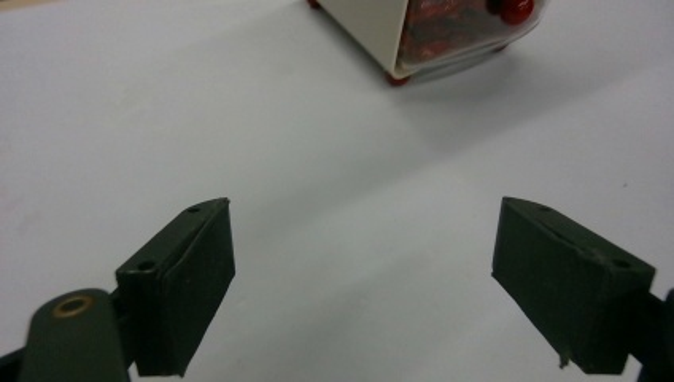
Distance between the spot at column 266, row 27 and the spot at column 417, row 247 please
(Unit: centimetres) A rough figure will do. 22 centimetres
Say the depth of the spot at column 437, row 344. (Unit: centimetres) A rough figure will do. 14 centimetres
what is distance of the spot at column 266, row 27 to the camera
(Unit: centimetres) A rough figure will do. 28 centimetres
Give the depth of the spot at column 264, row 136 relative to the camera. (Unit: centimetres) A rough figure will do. 21 centimetres
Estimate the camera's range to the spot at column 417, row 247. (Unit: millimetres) 168 millimetres
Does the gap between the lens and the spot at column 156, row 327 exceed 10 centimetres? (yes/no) No
